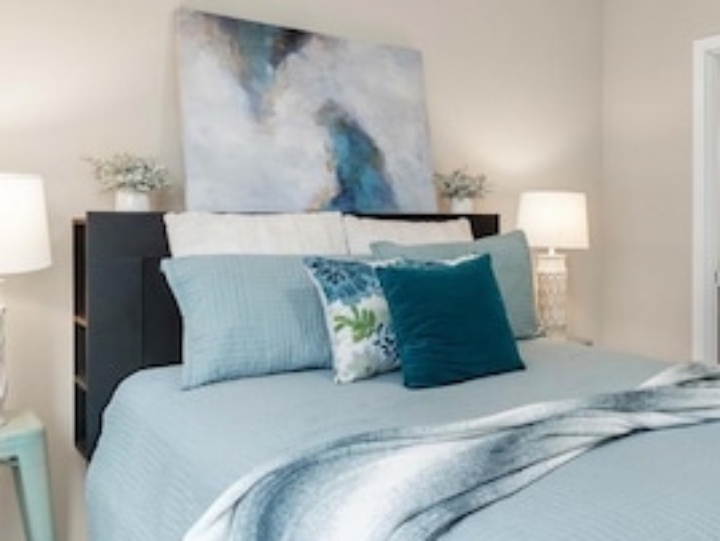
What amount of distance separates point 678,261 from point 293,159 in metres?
1.95

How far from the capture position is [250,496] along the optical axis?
4.56 feet

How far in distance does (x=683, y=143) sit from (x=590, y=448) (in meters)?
2.65

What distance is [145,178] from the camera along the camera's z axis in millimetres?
2782

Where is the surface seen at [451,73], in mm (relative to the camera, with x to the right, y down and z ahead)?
(434, -920, 3551)

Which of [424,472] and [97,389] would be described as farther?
[97,389]

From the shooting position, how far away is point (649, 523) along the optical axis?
1056 millimetres

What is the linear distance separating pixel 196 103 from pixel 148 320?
0.80 m

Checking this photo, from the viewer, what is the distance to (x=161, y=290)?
8.67 ft

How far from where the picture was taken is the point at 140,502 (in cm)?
200

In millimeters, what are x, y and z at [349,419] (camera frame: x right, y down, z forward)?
(-7, 328, 1795)

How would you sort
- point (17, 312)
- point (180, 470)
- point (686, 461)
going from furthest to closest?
point (17, 312), point (180, 470), point (686, 461)

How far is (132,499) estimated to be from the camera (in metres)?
2.06

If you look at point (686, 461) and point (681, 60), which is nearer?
point (686, 461)

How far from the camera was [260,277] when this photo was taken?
2403mm

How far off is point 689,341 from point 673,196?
0.74m

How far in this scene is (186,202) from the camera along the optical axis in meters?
2.95

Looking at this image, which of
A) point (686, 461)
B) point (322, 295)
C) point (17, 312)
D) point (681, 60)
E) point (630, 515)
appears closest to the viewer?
point (630, 515)

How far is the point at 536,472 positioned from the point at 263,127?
206cm

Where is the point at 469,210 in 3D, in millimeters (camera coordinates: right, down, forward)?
(511, -275, 3476)

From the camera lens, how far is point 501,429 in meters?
1.47

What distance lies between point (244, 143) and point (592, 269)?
2.03m

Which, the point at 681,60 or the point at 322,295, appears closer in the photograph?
the point at 322,295
